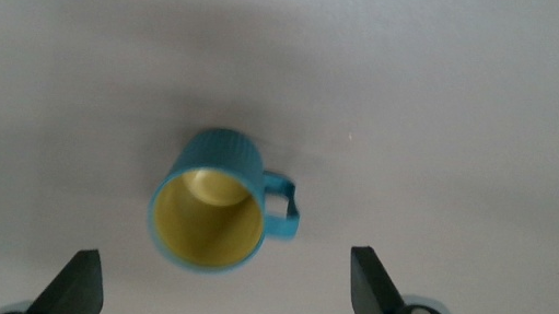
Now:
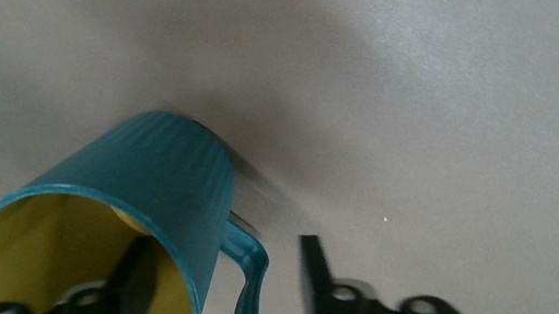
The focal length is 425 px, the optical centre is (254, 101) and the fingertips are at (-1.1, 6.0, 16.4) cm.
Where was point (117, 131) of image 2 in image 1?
[189, 149]
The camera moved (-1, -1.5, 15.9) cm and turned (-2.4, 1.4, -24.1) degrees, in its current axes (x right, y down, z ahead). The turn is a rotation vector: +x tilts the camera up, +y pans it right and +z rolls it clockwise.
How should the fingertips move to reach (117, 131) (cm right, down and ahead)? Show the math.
Match in image 1: (189, 149)
Lens distortion: small
Without the rotation = (189, 149) rotated by (2.4, -1.4, 24.1) degrees = (168, 99)
Disparity in x = 168 - 117 = 51 px
Pixels from centre = 168 - 254 = -86 px
Depth = (focal length * move right - pixels from centre * move ahead) / disparity = (425 * (-1) - (-86) * 15.9) / 51 = (-425 - (-1367.4)) / 51 = 942.4 / 51 = 18.5 cm
Right of the camera = (x - centre x) * depth / focal length = (117 - 254) * 18.5 / 425 = -6.0 cm
Down from the camera = (y - centre y) * depth / focal length = (131 - 101) * 18.5 / 425 = 1.3 cm
From the fingertips = (right, down, depth) - fingertips = (-6.0, 1.3, 18.5) - (-1.1, 6.0, 16.4) = (-4.9, -4.7, 2.1) cm
Between the fingers? no
